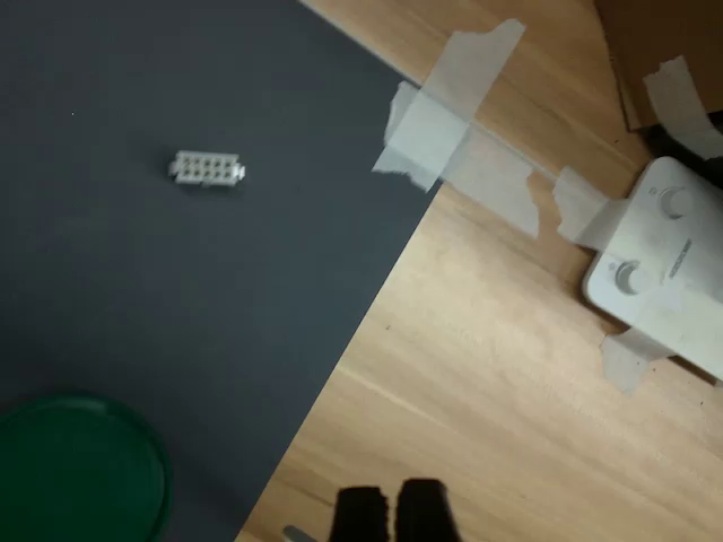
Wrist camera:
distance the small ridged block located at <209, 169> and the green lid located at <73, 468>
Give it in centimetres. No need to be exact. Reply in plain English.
Straight-line distance, the small ridged block located at <209, 169> to the green lid located at <73, 468>: 14 cm.
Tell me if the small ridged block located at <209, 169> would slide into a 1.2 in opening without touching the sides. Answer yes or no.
yes
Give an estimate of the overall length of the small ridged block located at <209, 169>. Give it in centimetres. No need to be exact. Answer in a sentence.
The longest measurement of the small ridged block located at <209, 169> is around 3 cm.
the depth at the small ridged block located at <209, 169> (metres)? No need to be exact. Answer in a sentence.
From the viewpoint of this photo, the small ridged block located at <209, 169> is 0.29 m away.
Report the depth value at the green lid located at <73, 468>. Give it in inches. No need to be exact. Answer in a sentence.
The range from the camera to the green lid located at <73, 468> is 12 in.
